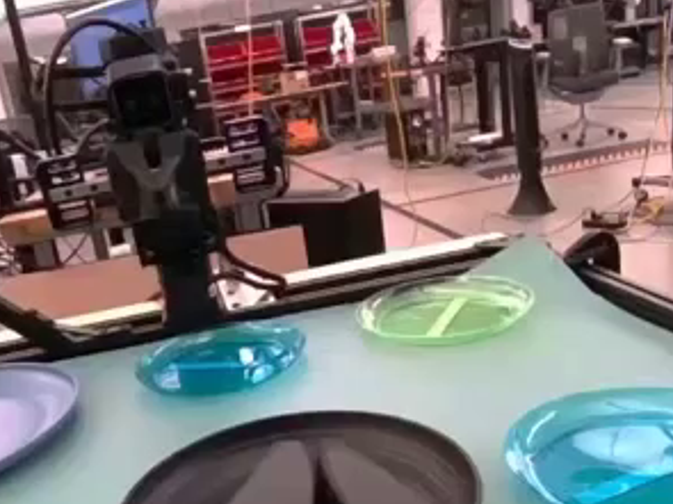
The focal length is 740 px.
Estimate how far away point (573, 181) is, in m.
4.78
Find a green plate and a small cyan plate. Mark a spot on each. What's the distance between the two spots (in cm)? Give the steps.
Green plate: at (441, 311), depth ≈ 68.3 cm
Small cyan plate: at (669, 464), depth ≈ 40.4 cm
Offset in the image plane ≈ 11.5 cm
Depth offset = 68.3 - 40.4 = 27.9 cm
Total distance = √(offset in the image plane² + depth offset²) = √(11.5² + 27.9²) = 30.2 cm
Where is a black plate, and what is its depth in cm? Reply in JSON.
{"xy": [176, 500], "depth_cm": 43.9}
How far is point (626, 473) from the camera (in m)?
0.40
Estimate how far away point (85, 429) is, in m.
0.59
